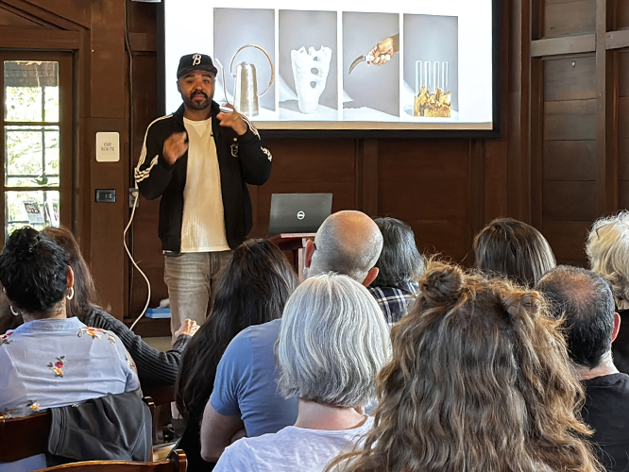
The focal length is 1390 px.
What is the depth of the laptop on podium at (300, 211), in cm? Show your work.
Opposite edges: (269, 213), (331, 212)
Actual size ≈ 29.0 cm
Apparent size = sqrt((331 - 269)^2 + (213 - 212)^2) = 62 px
Depth = focal length * actual size / apparent size = 1390 * 29.0 / 62 = 650.2 cm
